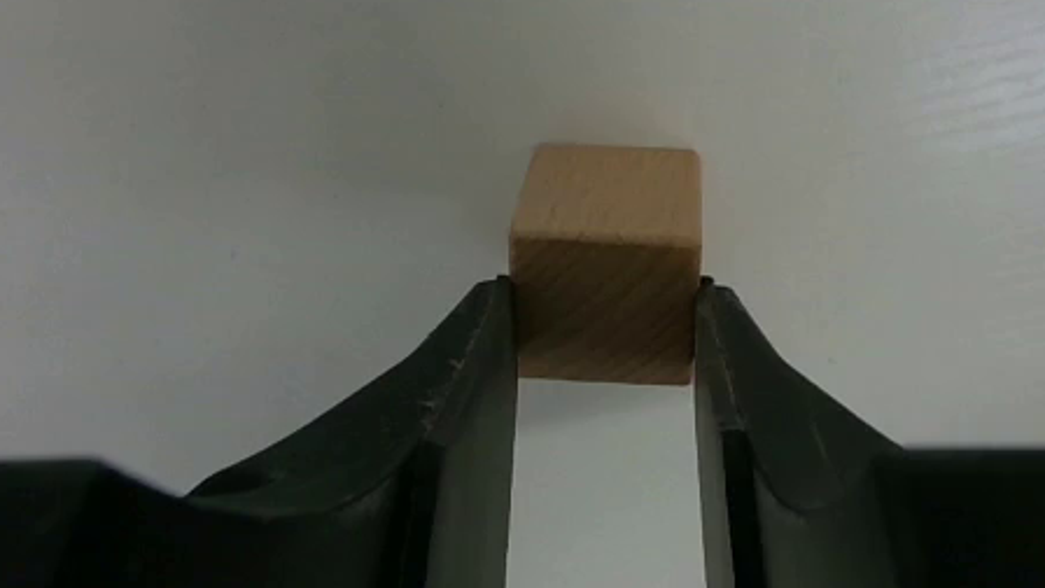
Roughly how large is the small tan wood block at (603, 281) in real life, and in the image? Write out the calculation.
Real size ≈ 4.0 cm
Opposite edges: (600, 382), (609, 147)
Apparent size = sqrt((609 - 600)^2 + (382 - 147)^2) = 235 px
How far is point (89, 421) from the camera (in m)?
0.201
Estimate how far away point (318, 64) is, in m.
0.157
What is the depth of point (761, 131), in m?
0.160
